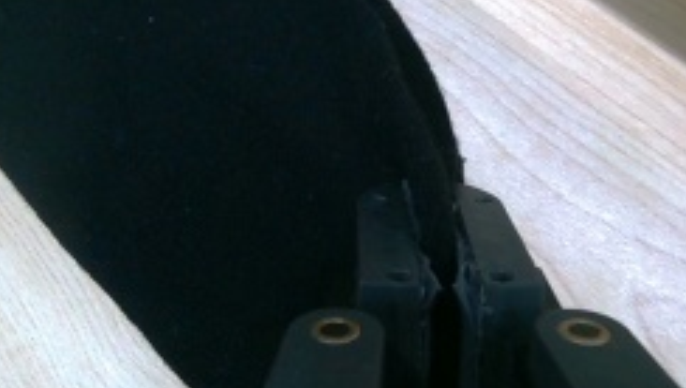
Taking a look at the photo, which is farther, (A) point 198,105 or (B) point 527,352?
(A) point 198,105

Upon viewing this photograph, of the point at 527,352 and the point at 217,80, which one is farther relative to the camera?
the point at 217,80

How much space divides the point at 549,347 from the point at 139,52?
0.123 m

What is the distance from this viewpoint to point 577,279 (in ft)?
0.422

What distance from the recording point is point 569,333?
65 mm

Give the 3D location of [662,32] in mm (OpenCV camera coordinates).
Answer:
(72, -36, 133)

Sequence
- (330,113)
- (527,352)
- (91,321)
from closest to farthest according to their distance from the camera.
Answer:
(527,352) → (330,113) → (91,321)

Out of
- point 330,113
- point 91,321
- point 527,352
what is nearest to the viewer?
point 527,352

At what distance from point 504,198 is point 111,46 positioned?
102 millimetres

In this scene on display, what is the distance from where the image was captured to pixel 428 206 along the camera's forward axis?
9.1 cm

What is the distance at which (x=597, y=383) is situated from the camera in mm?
58

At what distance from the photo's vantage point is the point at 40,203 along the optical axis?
0.527 feet

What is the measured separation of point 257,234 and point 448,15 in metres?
0.070

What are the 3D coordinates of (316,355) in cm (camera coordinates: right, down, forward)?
(-0.3, 1.7, 6.5)

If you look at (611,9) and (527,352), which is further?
(611,9)

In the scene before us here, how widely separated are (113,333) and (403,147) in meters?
0.091

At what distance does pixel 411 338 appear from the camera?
7.5 centimetres

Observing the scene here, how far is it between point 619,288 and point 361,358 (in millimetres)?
84

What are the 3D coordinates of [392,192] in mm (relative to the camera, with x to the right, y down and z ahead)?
(8, 0, 98)

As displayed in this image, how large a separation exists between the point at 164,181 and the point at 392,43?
0.193 ft

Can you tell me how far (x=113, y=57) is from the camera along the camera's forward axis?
0.501 ft

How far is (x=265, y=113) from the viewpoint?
0.132m

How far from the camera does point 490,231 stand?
0.082 m
